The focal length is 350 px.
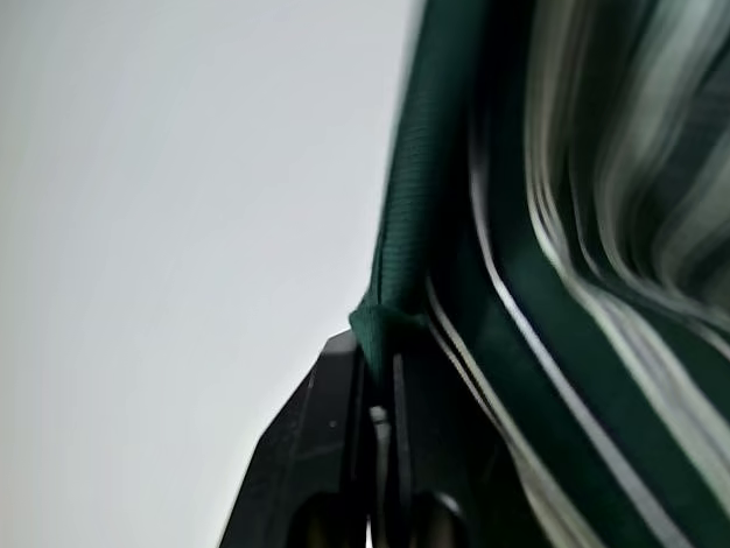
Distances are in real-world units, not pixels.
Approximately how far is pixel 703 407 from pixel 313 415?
13.4cm

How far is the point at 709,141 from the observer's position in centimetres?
11.7

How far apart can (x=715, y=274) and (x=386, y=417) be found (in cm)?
13.0

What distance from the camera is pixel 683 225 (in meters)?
0.121

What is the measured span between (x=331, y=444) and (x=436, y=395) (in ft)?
0.065

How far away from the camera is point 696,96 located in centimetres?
11.9

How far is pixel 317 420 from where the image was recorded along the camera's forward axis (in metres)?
0.059

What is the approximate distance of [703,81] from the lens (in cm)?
11.8

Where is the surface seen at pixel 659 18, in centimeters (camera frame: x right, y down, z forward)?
(9.8, -8.5, 11.9)

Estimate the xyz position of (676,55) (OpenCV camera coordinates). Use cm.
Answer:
(10.5, -7.4, 12.0)

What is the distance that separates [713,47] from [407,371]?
14.9 cm

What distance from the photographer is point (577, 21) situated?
0.126 metres

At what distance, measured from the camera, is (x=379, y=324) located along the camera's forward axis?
0.074 meters

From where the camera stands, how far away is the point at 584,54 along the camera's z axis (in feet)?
0.420

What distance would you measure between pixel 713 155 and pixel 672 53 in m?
0.037

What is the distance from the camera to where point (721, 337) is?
0.385ft

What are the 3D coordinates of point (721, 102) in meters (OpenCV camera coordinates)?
(0.118, -0.057, 0.116)
